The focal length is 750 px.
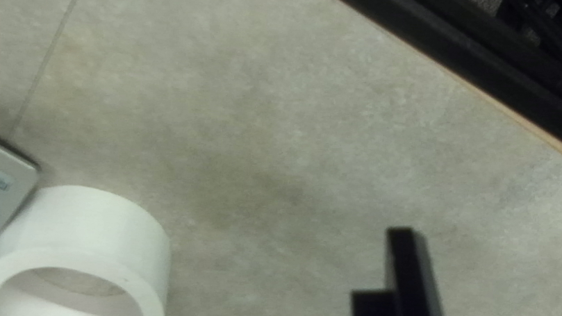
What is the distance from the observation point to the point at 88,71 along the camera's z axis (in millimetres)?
264

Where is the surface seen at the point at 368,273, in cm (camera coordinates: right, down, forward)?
(3.7, 4.9, 31.3)

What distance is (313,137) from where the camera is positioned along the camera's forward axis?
0.28m

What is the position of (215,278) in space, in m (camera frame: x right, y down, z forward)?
(-0.027, 0.050, 0.311)

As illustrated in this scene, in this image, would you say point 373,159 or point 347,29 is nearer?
point 347,29

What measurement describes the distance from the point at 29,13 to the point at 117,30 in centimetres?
2.7

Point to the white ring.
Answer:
(101, 225)

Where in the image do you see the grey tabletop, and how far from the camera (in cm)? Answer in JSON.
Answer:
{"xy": [253, 110], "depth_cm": 27.3}

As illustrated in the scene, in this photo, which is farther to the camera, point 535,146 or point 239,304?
point 239,304

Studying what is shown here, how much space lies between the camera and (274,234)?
30.0 centimetres

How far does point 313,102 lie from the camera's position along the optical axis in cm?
27.2

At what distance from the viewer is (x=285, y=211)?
295mm

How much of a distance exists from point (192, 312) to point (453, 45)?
0.505 feet

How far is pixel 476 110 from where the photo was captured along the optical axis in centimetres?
27.6

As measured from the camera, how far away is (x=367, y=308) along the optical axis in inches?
5.11

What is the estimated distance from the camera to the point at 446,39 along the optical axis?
10.32 inches

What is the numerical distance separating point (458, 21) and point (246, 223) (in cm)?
11.1

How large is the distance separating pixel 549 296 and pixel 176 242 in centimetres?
16.6

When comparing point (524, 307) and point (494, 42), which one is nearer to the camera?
point (494, 42)
